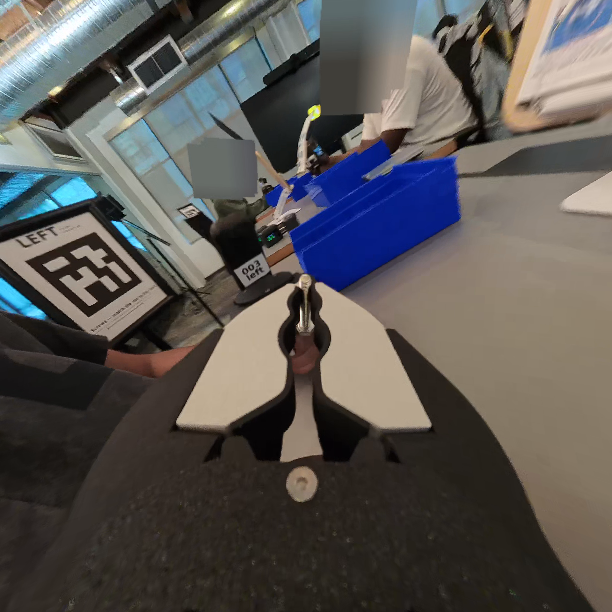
the point at (x=236, y=386) distance from the nut located at (x=305, y=328) (m) = 0.066
the blue bin located at (x=381, y=232) z-depth (m) = 0.430
farther from viewpoint the bolt located at (x=304, y=306) vs the point at (x=248, y=129) = point at (x=248, y=129)
line length the bolt located at (x=304, y=306) to the framed black-and-white marker sign located at (x=83, y=275) (m) = 0.676
further back: the framed black-and-white marker sign located at (x=83, y=275) or the nut located at (x=305, y=328) = framed black-and-white marker sign
the point at (x=510, y=118) distance to camera (m) = 0.320
